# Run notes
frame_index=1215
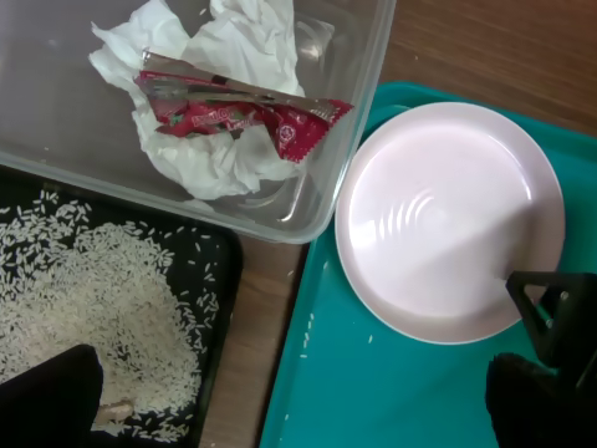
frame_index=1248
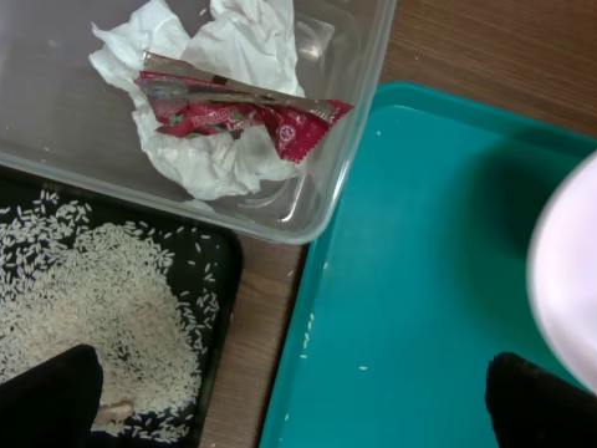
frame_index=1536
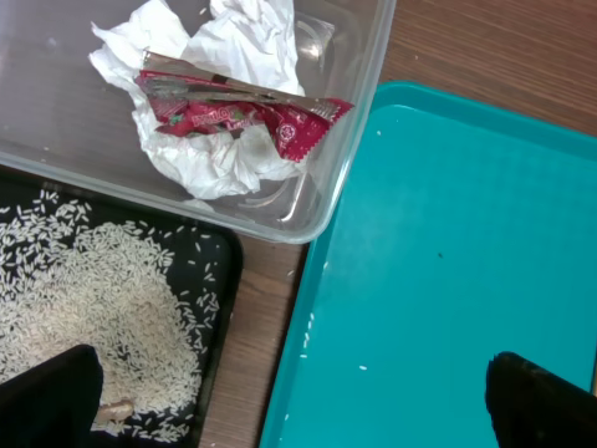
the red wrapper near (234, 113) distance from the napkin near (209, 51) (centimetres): 4.6
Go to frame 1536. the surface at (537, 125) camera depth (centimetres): 32.9
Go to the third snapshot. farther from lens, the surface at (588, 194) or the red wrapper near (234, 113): surface at (588, 194)
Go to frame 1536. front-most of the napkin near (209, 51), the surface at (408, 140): napkin near (209, 51)
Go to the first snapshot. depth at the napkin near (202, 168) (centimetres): 29.0
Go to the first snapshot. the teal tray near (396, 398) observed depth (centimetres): 32.8
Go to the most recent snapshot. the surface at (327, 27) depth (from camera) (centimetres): 32.1
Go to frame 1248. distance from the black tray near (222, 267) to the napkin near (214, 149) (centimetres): 9.0
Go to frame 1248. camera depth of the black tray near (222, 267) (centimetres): 31.2
